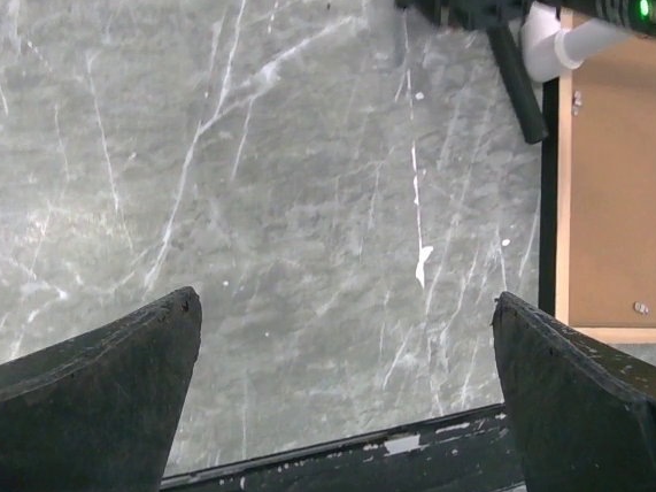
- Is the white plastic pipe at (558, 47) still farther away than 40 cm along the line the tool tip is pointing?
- no
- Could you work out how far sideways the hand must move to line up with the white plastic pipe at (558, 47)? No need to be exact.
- 16 cm right
